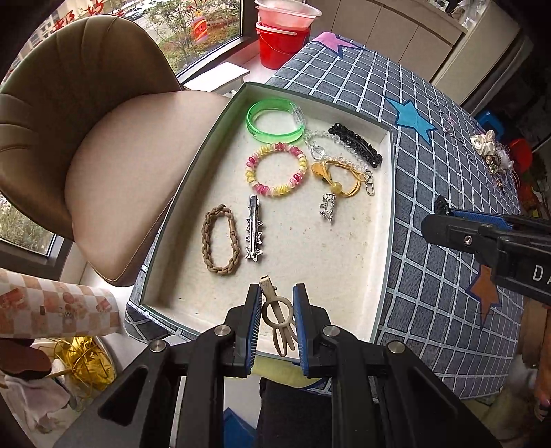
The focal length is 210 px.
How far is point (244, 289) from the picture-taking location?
19.5 cm

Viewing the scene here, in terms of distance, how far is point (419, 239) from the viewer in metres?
0.233

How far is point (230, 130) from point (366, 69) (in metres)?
0.366

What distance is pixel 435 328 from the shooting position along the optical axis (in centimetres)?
20.3

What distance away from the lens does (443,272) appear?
0.740ft

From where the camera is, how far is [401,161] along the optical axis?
26.6 centimetres

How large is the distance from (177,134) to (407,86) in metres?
0.547

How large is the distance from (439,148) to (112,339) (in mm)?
1249

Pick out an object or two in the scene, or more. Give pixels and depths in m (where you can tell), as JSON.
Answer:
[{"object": "brown braided band", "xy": [220, 240]}, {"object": "silver clip", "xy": [254, 231], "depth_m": 0.204}, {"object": "red bucket", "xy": [281, 45]}, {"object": "tan chair", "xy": [96, 145]}, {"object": "green bangle", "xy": [276, 121]}, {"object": "shallow box tray", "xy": [387, 221], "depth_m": 0.205}]

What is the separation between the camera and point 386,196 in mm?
221

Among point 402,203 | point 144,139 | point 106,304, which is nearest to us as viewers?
point 402,203

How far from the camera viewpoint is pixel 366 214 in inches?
9.09

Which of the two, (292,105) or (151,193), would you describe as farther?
(151,193)

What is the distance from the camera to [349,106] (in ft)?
0.934

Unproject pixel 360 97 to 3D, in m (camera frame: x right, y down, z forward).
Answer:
(0.147, -0.246, 0.298)

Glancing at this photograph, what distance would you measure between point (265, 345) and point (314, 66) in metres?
0.457

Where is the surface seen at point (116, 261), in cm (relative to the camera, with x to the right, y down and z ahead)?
(-28.9, 4.6, 29.8)

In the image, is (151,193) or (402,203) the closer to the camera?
(402,203)
